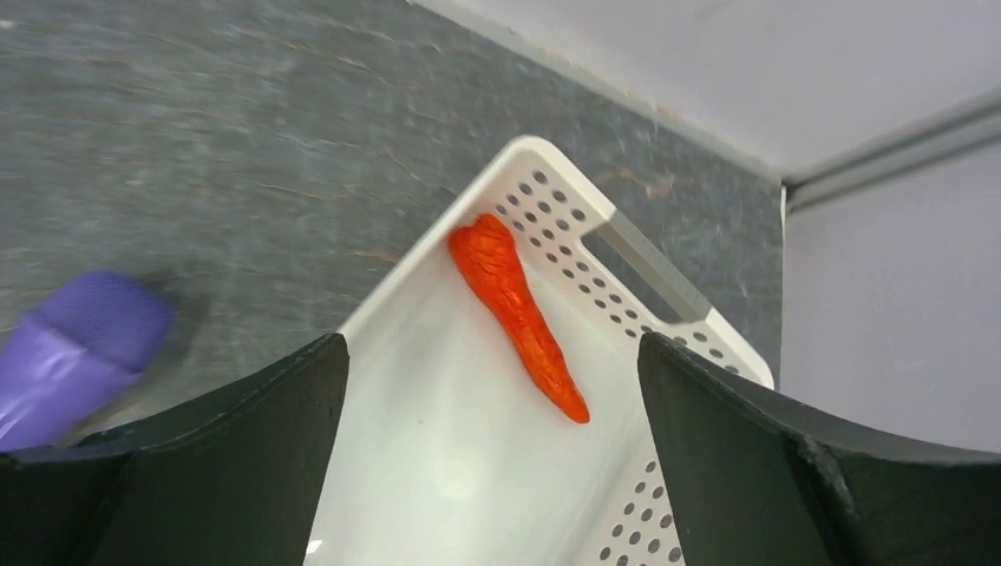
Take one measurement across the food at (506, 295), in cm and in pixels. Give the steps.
True size ≈ 13.0 cm
Opposite edges: (472, 226), (566, 415)
Size in pixels = sqrt((566 - 472)^2 + (415 - 226)^2) = 211 px
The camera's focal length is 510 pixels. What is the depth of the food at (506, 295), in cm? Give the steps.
Distance = focal length * true size / size in pixels = 510 * 13.0 / 211 = 31.4 cm
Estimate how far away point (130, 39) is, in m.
0.269
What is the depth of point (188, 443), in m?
0.072
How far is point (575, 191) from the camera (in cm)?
26.5
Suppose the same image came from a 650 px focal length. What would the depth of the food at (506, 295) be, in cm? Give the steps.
Distance = focal length * true size / size in pixels = 650 * 13.0 / 211 = 40.0 cm
